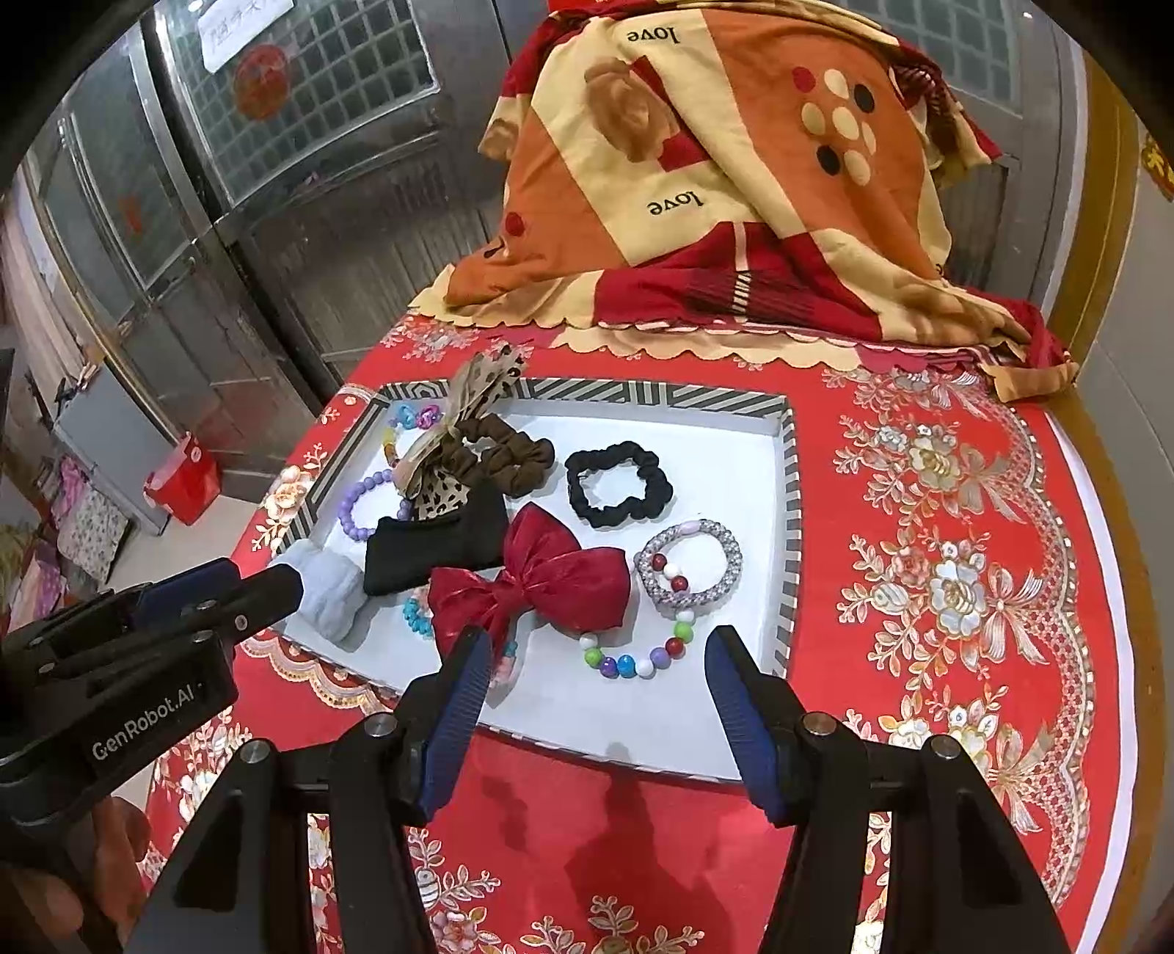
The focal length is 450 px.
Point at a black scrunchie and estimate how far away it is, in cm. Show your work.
Location: (658, 492)
Edge pixels: (569, 494), (665, 475)
Size in pixels = sqrt((665 - 569)**2 + (494 - 475)**2) = 98 px
Physical size ~ 6.1 cm
Depth = focal length * physical size / size in pixels = 450 * 6.1 / 98 = 28.0 cm
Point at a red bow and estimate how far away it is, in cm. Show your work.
Location: (577, 588)
Edge pixels: (428, 601), (623, 552)
Size in pixels = sqrt((623 - 428)**2 + (601 - 552)**2) = 201 px
Physical size ~ 10.9 cm
Depth = focal length * physical size / size in pixels = 450 * 10.9 / 201 = 24.4 cm
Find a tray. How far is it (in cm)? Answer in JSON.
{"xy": [723, 445], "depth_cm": 29.6}
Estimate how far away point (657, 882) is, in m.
0.162
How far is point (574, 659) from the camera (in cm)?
23.3
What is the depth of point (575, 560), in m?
0.236
